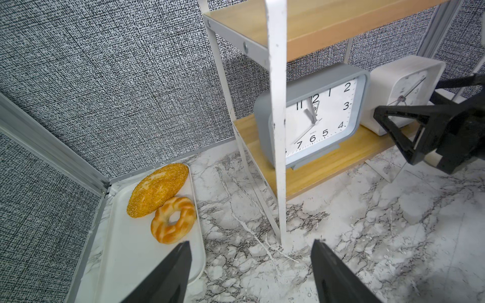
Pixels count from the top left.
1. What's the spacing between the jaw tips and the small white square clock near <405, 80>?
275 mm.
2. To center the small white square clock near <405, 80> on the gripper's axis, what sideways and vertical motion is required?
203 mm to the right; 69 mm up.
